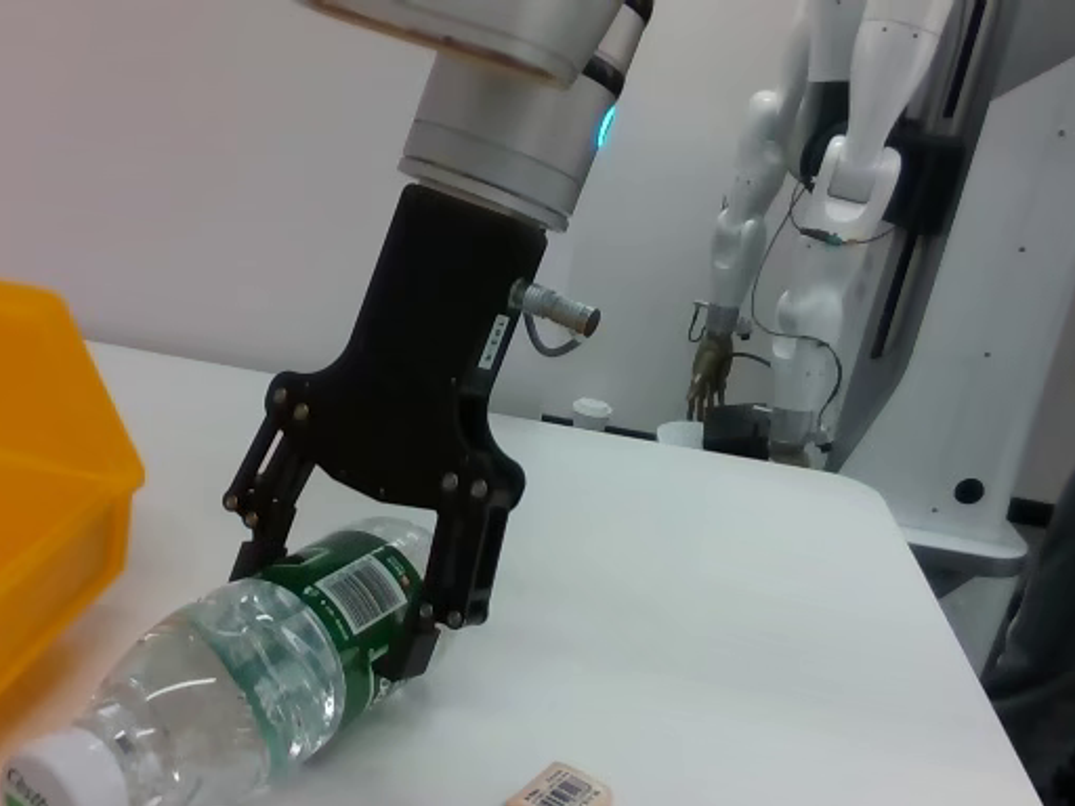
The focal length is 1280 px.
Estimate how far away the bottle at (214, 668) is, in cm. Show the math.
True size ≈ 5.9 cm
Edge pixels: (177, 609), (281, 777)
Size in the image = √((281 - 177)² + (777 - 609)²) = 198 px
Distance from the camera = focal length × true size / size in the image = 1280 × 5.9 / 198 = 38.1 cm
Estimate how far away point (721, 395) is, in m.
2.386
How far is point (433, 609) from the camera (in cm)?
39.4
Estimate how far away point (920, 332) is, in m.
1.921
